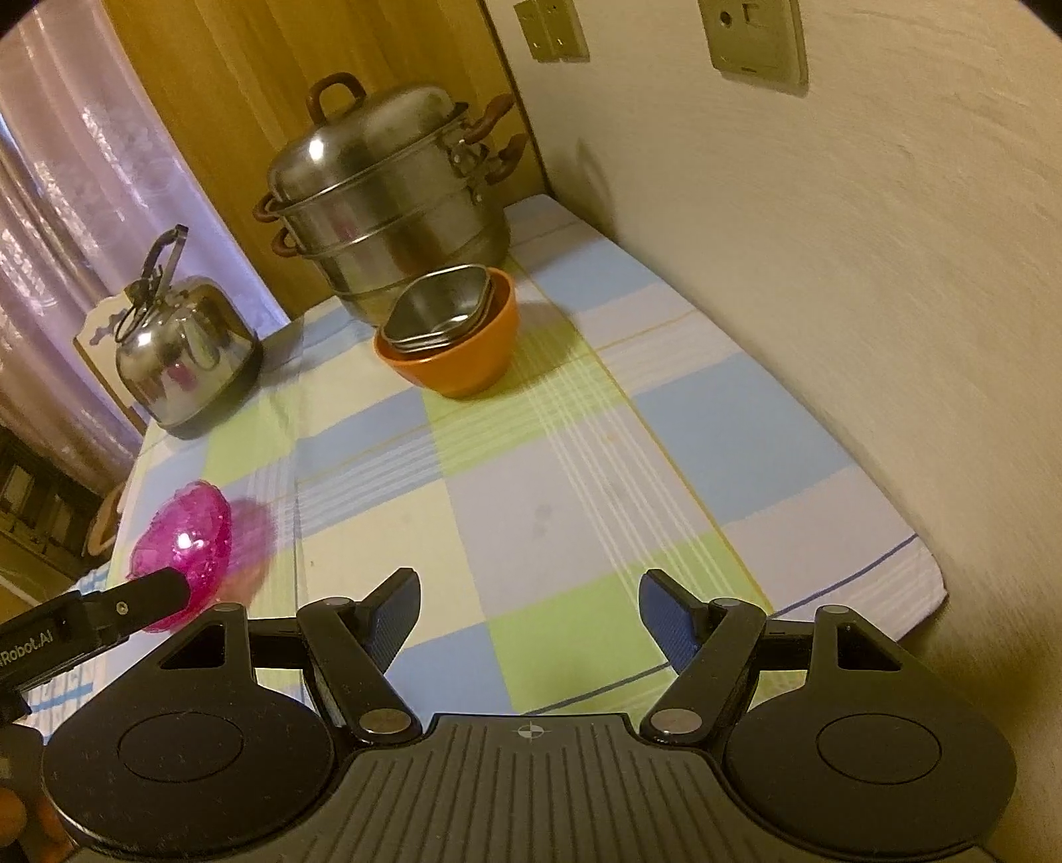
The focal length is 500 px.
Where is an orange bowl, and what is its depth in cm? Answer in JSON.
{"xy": [462, 370], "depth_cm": 44.6}
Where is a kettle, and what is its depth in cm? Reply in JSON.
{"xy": [190, 358], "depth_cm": 58.2}
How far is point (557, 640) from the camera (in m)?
0.313
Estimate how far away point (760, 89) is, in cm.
21.6
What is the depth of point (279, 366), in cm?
69.3
